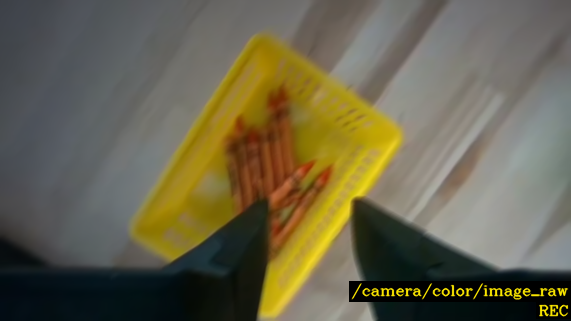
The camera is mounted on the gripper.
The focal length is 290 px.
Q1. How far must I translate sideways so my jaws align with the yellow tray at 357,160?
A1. Maybe 0.042 meters to the right.

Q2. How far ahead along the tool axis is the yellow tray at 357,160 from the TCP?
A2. Estimated 0.108 meters.

